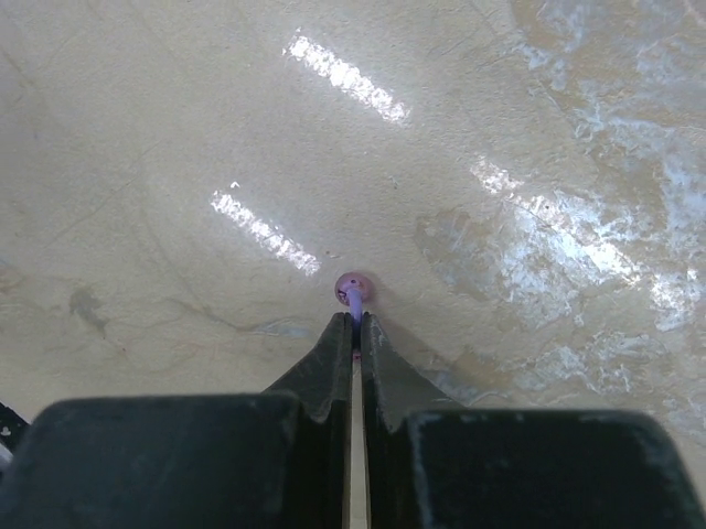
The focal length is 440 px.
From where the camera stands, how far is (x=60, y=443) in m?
0.032

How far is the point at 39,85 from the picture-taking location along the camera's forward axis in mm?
184

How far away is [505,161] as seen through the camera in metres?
0.150

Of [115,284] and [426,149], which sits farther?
[115,284]

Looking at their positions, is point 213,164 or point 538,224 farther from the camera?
point 213,164

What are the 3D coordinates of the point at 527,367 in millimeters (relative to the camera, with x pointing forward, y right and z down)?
(157, 60, 35)

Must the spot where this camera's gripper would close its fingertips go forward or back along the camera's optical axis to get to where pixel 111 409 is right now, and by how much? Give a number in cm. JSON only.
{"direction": "back", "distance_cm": 11.6}

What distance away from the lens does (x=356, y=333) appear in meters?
0.131

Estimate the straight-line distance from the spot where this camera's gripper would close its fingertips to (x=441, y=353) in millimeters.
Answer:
36

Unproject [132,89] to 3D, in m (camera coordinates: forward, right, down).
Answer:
(0.176, -0.094, -0.074)

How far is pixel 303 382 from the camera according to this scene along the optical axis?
86 millimetres

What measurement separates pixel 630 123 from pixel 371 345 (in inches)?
4.47

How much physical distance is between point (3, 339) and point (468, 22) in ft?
0.802

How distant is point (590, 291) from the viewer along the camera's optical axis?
0.149 m

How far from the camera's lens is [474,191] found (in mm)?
153

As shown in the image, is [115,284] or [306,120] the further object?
[115,284]

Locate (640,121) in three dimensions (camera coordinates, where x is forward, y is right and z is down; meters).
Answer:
(0.140, 0.091, -0.049)

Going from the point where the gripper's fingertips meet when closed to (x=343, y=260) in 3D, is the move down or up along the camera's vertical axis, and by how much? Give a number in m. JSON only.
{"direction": "up", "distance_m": 0.022}

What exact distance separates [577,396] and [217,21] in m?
0.194

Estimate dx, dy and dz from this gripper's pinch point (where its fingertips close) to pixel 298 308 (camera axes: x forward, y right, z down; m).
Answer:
(0.022, -0.024, -0.003)

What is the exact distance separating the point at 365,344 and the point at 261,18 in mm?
130

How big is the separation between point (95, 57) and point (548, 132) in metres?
0.181

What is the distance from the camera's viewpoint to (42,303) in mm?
197

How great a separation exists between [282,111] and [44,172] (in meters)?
0.113

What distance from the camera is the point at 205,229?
176 mm
